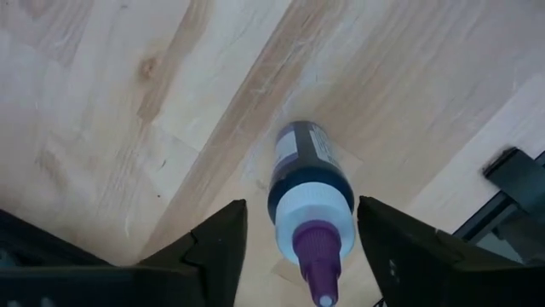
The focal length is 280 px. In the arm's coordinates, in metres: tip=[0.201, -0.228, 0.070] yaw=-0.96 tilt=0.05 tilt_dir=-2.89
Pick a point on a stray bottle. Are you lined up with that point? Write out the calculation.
Stray bottle: at (308, 188)
Where the gripper would land: (300, 204)
Error right in the picture ≈ 0.004 m
Error up in the picture ≈ 0.007 m
Picture right, in the arm's axes = (cos(yaw), sin(yaw)) = (cos(-0.96), sin(-0.96)) = (0.574, -0.819)
Picture up, in the arm's axes = (-sin(yaw), cos(yaw)) = (0.819, 0.574)
Move = error right × picture right + error up × picture up = 0.004 × (0.574, -0.819) + 0.007 × (0.819, 0.574) = (0.008, 0.001) m
New position = tip + move = (0.201, -0.228) + (0.008, 0.001) = (0.209, -0.227) m
Length of the move = √(0.008² + 0.001²) = 0.008 m
Lined up (within 0.02 m)? 0.008 < 0.02, so yes
